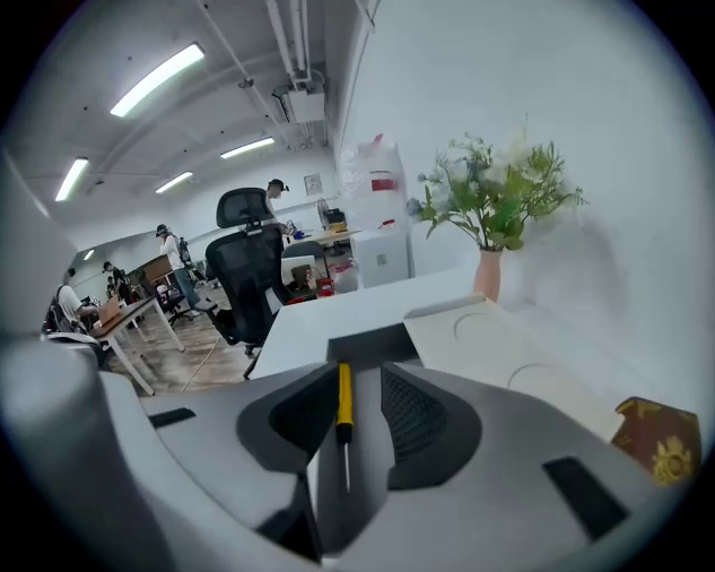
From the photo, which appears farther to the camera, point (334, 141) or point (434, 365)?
point (334, 141)

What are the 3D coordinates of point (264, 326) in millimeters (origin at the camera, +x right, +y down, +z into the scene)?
(-613, 266, 1045)

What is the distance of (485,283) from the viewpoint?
0.306 m

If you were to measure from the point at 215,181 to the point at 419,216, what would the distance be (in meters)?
6.480

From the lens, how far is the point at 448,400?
58 millimetres

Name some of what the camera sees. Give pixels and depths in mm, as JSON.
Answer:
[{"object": "screwdriver", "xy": [343, 397], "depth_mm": 201}]

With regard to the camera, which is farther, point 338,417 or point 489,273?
point 489,273

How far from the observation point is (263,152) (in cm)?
385.6

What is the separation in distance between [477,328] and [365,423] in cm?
18.4

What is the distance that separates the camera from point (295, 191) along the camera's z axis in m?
4.516

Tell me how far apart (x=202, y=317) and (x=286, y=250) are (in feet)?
8.656

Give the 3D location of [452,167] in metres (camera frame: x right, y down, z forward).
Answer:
(0.149, -0.187, 0.218)

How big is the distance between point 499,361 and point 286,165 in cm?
579.2

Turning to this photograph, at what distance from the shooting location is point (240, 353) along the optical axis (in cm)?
167.3

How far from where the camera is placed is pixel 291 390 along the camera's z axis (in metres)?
0.062

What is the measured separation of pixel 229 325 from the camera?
3.442ft

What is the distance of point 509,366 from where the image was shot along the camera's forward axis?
5.11 inches

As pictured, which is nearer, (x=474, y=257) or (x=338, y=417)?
(x=338, y=417)
